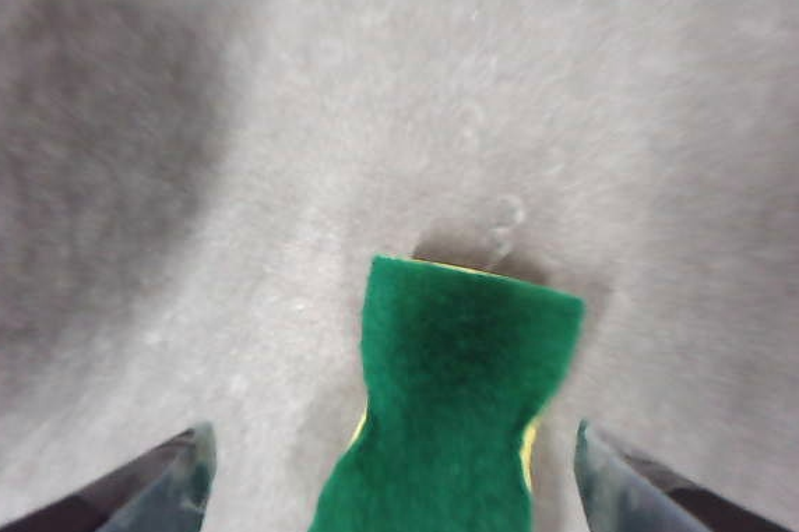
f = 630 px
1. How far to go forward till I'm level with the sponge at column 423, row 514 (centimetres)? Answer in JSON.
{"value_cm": 3.7}
